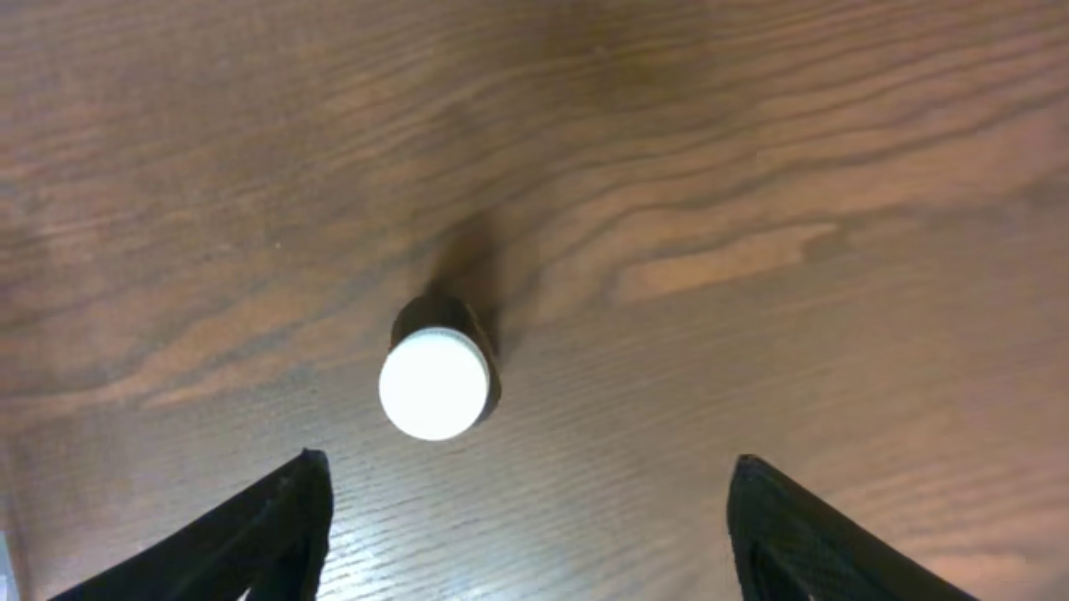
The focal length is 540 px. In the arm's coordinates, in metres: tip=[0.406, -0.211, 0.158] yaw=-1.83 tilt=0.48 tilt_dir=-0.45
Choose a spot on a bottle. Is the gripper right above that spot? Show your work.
Bottle: at (436, 379)
Going straight down, the gripper lands at: (497, 384)
Offset right in the picture ≈ -0.021 m
Offset up in the picture ≈ 0.015 m
Picture right, in the arm's axes = (cos(yaw), sin(yaw)) = (cos(-1.83), sin(-1.83)) = (-0.256, -0.967)
Picture up, in the arm's axes = (-sin(yaw), cos(yaw)) = (0.967, -0.256)
Move = offset right * picture right + offset up * picture up = -0.021 * (-0.256, -0.967) + 0.015 * (0.967, -0.256) = (0.020, 0.016) m
New position = tip + move = (0.406, -0.211) + (0.020, 0.016) = (0.426, -0.195) m
Distance to move = sqrt(0.020^2 + 0.016^2) = 0.026 m
Lined up (within 0.02 m)? 0.026 >= 0.02, so no
